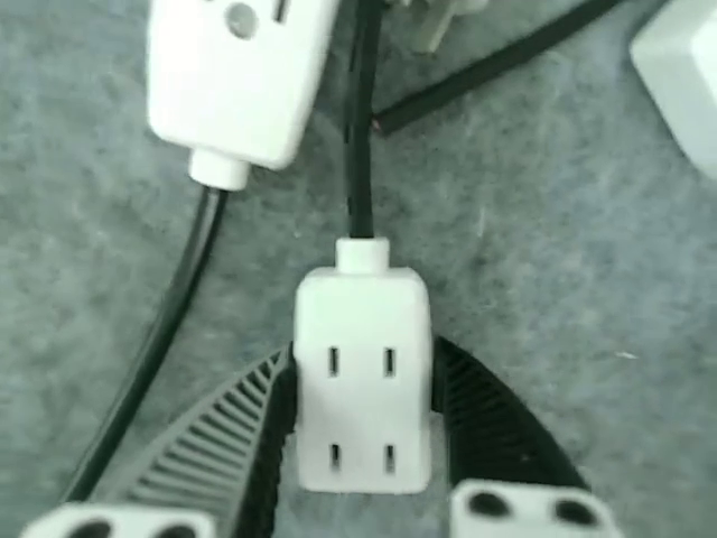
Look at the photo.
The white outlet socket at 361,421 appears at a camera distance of 0.109 metres.
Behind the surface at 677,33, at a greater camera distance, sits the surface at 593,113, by 0.020 metres.
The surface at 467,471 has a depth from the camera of 0.082 metres.
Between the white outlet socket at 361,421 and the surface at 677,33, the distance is 0.111 metres.
